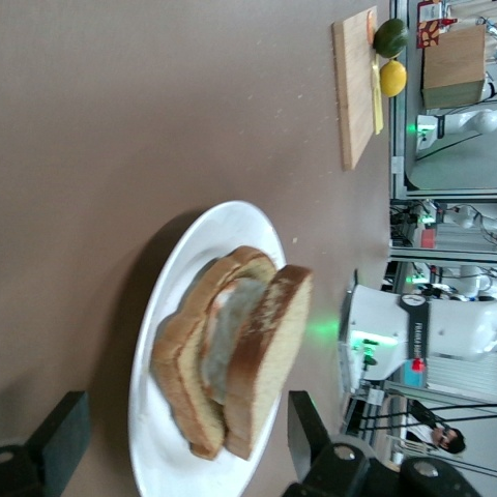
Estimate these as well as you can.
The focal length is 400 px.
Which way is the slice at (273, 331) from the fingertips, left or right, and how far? 4.5 centimetres right
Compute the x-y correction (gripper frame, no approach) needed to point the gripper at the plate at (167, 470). 1.8 centimetres left, 7.9 centimetres down
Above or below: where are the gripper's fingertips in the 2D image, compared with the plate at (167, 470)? above
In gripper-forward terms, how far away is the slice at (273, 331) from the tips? 7.0 centimetres
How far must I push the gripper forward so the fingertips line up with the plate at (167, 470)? 7.5 centimetres
